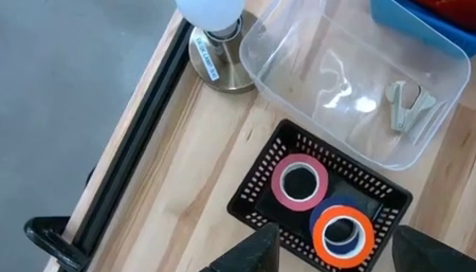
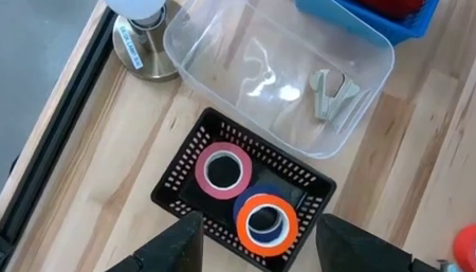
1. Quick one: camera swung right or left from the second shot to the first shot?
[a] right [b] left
[b]
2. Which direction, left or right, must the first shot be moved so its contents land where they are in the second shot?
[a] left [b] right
[a]
